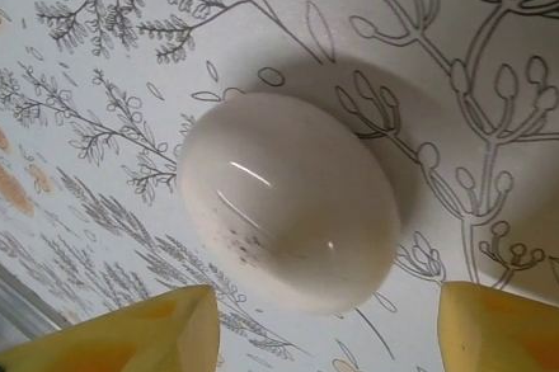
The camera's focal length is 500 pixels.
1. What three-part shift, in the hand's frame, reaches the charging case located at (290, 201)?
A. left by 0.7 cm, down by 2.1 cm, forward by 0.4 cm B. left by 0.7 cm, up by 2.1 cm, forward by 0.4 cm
B
